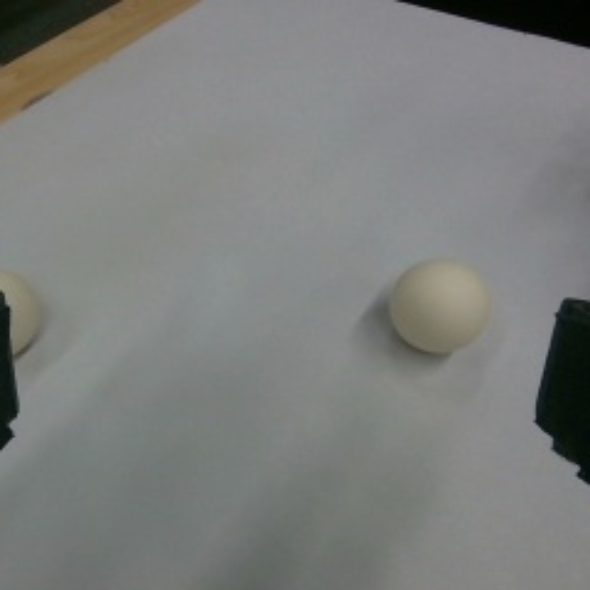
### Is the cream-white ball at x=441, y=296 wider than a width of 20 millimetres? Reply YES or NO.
YES

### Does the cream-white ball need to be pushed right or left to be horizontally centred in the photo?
left

